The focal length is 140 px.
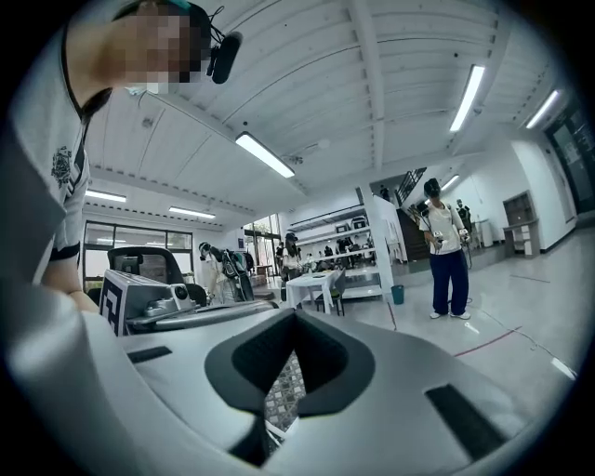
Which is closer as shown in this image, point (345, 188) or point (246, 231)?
point (345, 188)

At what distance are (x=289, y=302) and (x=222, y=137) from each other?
6.963ft

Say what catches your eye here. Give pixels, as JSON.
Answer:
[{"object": "lattice table", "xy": [282, 395]}]

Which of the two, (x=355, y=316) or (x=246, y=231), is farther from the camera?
(x=246, y=231)

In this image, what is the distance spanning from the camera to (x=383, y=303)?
175.7 cm

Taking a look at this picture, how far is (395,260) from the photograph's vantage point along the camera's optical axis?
327.2 centimetres

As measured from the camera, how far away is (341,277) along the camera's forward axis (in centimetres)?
167.1

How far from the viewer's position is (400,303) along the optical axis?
1.570 metres

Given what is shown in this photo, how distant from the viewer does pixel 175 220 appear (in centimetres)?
321.2

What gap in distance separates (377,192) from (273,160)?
4.806 m

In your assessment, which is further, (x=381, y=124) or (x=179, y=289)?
(x=381, y=124)

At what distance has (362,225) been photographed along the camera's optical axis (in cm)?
226.2

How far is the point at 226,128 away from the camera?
1253 millimetres

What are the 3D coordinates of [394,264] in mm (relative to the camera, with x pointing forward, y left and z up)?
(3262, -2610, -717)

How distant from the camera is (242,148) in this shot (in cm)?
163.4

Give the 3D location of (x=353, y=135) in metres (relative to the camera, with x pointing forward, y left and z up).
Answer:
(1.680, -0.825, 1.478)

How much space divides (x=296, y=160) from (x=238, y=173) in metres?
1.070

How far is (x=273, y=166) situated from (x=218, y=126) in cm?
82.7
